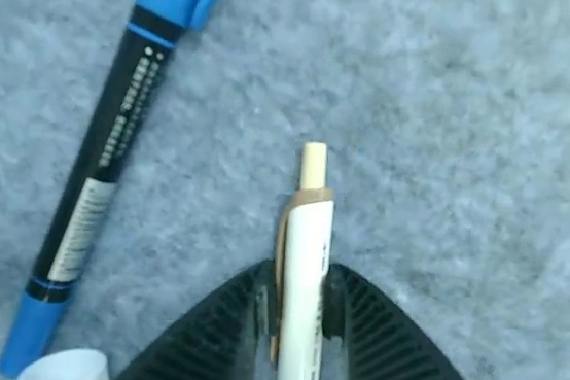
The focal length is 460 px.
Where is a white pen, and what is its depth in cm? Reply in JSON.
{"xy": [304, 225], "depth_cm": 11.3}
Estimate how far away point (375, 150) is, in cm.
11.4
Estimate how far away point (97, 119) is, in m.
0.106
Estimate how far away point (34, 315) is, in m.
0.115
